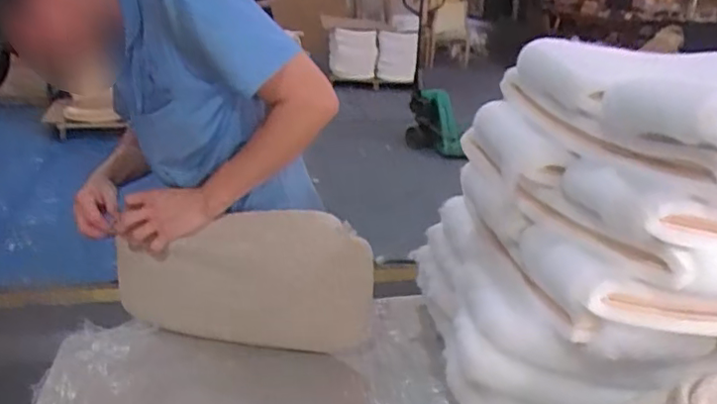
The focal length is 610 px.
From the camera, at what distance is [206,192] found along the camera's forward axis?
39.87 inches

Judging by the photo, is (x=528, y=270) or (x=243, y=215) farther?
(x=243, y=215)

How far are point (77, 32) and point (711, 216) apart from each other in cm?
87.8

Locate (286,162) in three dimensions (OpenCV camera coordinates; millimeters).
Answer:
(-121, -66, 1032)

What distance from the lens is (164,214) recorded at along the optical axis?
1.020 metres

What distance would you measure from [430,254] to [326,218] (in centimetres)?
24.1

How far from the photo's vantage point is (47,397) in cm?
90.4

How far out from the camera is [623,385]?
751 millimetres

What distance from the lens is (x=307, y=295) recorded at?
39.05 inches

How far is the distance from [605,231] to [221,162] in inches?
23.81

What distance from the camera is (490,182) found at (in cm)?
99.0

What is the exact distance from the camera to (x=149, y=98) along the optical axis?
0.978 metres

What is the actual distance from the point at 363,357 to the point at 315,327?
0.343ft

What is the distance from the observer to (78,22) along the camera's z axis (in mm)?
906

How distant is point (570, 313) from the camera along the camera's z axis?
28.03 inches

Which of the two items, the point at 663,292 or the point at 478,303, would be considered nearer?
the point at 663,292

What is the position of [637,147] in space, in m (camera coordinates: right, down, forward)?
(0.318, -0.063, 0.701)

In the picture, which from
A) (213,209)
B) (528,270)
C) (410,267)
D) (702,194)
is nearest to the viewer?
(702,194)

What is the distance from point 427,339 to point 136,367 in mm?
490

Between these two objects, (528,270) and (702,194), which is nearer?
(702,194)

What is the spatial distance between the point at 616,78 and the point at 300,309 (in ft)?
2.020

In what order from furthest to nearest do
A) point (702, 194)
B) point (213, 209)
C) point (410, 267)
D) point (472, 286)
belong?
point (410, 267) > point (213, 209) > point (472, 286) > point (702, 194)

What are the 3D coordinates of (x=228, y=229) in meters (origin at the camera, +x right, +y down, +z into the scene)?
(-0.211, 0.044, 0.996)
